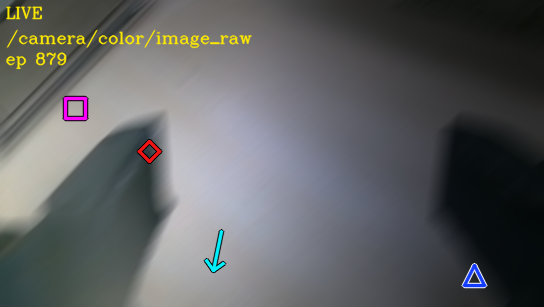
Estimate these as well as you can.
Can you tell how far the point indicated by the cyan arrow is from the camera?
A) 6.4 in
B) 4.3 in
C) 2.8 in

A) 6.4 in

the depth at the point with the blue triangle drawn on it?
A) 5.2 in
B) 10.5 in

A) 5.2 in

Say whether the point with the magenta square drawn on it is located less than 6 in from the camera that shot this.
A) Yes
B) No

B) No

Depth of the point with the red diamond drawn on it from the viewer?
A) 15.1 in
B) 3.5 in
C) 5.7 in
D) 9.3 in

B) 3.5 in

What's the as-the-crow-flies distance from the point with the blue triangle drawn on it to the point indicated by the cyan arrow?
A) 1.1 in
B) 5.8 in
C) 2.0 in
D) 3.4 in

D) 3.4 in

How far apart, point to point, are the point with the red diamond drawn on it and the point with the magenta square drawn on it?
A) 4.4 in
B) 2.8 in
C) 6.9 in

C) 6.9 in

